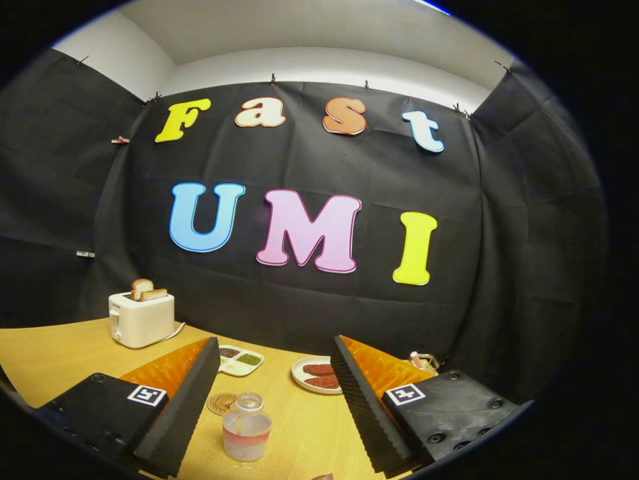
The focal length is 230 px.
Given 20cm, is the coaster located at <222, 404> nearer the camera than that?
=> no
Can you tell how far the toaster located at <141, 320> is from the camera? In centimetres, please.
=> 44.2cm
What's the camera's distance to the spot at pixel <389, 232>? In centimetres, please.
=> 77.9cm
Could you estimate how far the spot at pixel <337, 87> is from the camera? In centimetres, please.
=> 90.3cm
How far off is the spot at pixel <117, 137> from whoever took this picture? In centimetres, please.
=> 78.7cm
